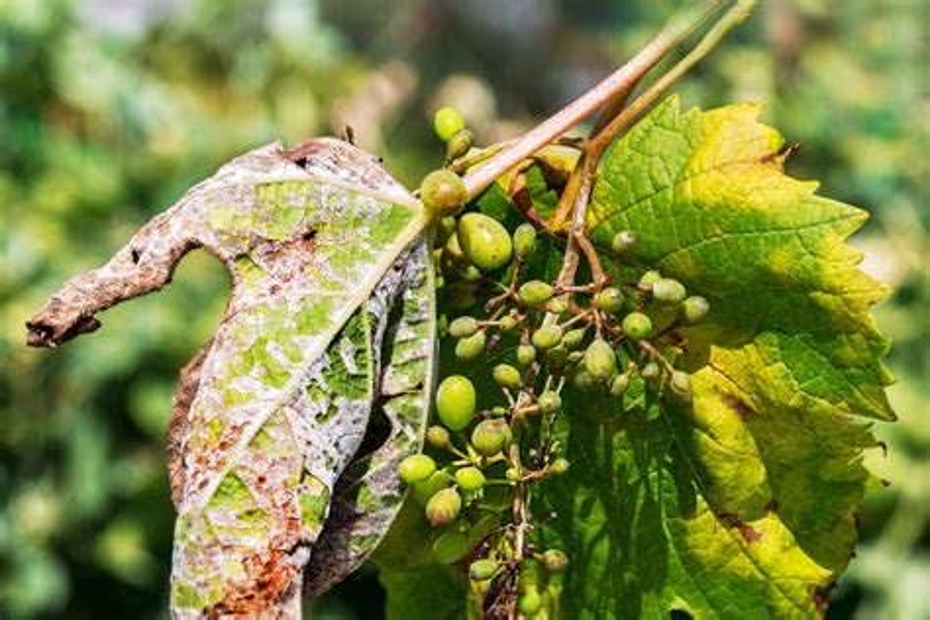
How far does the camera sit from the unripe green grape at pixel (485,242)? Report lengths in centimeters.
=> 55.2
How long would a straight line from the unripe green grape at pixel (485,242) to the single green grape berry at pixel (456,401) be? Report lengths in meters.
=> 0.038
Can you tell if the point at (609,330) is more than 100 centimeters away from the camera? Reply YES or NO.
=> NO
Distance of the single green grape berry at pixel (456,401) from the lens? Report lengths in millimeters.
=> 544
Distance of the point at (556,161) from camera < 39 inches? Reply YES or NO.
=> YES
